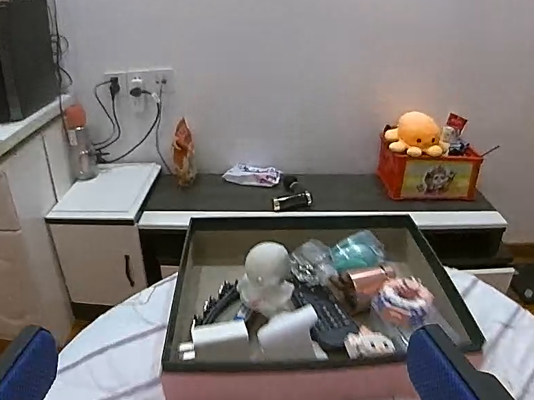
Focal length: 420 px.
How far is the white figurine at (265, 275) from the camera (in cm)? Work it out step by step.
True size ≈ 7.2 cm
Edge pixels: (265, 242), (265, 315)
Size in pixels = 315 − 242 = 73 px
Depth = focal length × true size / size in pixels = 420 × 7.2 / 73 = 41.4 cm
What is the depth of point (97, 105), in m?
1.448
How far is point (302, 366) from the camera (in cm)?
31.3
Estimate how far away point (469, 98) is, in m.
1.355
